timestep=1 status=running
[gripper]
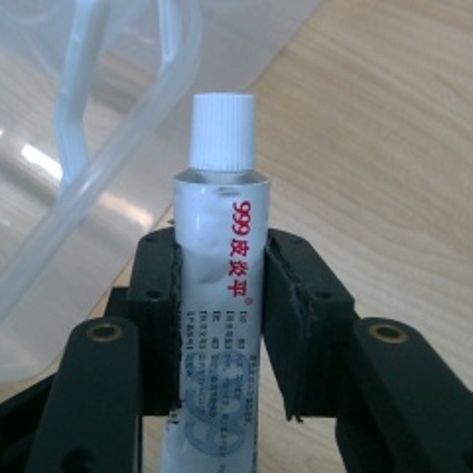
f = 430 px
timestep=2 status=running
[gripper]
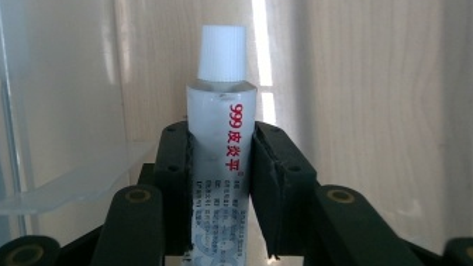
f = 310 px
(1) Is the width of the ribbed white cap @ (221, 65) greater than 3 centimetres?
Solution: nope
